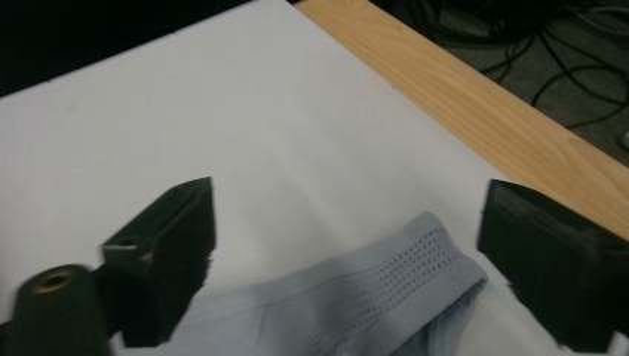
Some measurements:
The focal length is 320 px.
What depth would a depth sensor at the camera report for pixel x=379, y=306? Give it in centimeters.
15.6
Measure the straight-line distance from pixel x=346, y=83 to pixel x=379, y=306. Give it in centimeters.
19.3
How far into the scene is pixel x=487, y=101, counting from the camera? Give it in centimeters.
29.2
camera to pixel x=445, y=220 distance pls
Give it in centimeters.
20.7
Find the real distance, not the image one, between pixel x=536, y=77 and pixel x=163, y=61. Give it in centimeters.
136.2
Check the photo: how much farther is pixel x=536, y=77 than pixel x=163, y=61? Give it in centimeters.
89.9
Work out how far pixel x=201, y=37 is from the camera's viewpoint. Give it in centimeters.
33.2
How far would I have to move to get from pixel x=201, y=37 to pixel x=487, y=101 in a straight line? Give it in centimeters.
28.7
